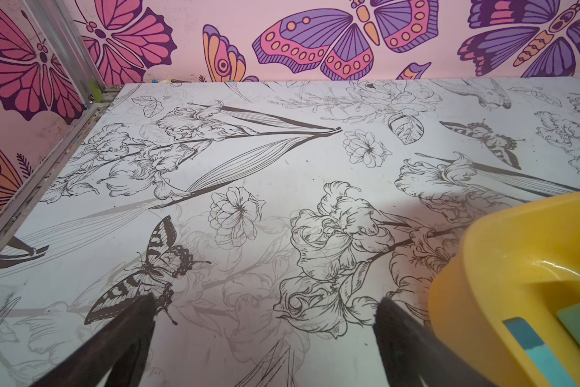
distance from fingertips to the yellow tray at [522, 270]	0.22 meters.
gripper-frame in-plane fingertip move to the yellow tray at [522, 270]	Right 0.20 meters and down 0.05 meters.
